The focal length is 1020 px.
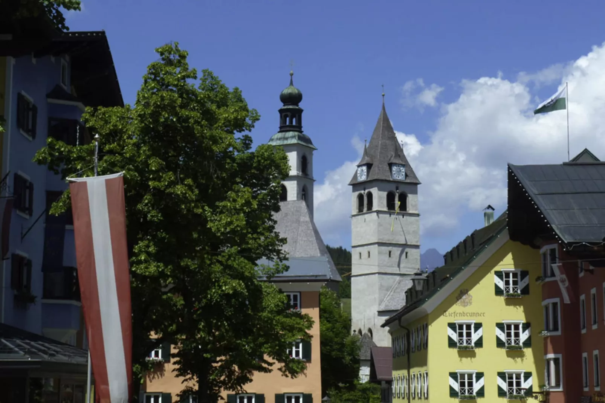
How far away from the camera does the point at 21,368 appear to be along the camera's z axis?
60.6 feet

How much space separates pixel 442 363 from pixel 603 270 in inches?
528

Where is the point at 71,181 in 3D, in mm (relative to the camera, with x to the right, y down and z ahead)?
(-3862, -330, 17062)

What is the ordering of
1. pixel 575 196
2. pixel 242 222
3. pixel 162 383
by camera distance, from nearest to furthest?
1. pixel 242 222
2. pixel 575 196
3. pixel 162 383

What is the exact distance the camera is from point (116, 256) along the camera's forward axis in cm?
1638

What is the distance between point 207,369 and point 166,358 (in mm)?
19397

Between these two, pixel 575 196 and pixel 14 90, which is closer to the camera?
pixel 14 90

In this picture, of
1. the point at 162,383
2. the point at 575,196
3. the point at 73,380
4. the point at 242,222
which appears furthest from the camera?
the point at 162,383

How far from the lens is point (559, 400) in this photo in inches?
1686

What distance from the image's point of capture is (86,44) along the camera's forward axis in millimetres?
30766

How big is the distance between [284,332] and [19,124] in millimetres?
14273

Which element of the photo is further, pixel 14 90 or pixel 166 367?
pixel 166 367

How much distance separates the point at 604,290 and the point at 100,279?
2427cm

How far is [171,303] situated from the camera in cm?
2775

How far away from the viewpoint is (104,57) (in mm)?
32000

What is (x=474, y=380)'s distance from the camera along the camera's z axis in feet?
156

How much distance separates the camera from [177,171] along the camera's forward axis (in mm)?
26875

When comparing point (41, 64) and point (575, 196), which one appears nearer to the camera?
point (41, 64)

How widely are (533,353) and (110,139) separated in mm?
27011

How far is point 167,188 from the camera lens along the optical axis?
25969mm

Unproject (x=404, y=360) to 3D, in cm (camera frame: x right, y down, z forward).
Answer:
(589, 916, 5888)

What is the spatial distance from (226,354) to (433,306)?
18623 mm

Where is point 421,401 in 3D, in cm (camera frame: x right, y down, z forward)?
(595, 999, 5103)
